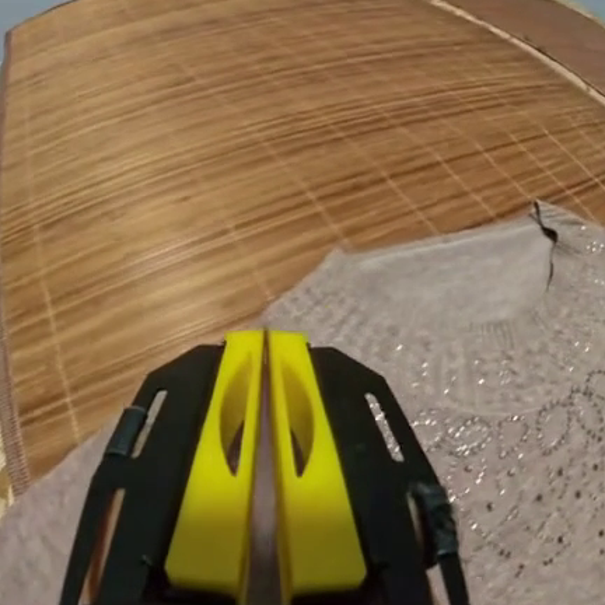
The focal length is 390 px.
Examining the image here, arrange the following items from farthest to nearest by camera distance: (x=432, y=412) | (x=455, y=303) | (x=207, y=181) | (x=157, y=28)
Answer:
(x=157, y=28), (x=207, y=181), (x=455, y=303), (x=432, y=412)

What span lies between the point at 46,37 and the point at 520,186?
3.099 ft

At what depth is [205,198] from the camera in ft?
1.135

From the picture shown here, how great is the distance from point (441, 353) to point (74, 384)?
0.259 m

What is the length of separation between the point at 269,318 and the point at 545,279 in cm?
24.3

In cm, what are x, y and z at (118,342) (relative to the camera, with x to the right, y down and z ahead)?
(-13.1, 2.7, 26.1)

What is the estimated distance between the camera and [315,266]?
0.309 m

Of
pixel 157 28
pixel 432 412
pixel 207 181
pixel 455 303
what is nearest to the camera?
pixel 432 412

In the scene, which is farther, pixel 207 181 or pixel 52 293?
pixel 207 181

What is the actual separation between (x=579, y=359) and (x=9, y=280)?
0.483 metres

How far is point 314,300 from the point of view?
28.1 centimetres

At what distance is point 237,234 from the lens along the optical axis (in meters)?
0.323

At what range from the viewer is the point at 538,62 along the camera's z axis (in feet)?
1.987

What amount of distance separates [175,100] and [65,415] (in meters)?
0.402

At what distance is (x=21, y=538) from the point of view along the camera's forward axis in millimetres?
175

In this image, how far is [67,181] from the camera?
358mm

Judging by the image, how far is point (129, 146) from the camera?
0.392 metres

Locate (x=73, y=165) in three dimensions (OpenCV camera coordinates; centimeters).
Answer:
(-24.5, -15.5, 37.3)

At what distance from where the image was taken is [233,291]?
0.291 metres

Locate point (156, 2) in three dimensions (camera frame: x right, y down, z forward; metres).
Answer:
(-0.312, -0.700, 0.725)

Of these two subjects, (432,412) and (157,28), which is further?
(157,28)

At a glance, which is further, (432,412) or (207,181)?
(207,181)

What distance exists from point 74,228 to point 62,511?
0.800ft
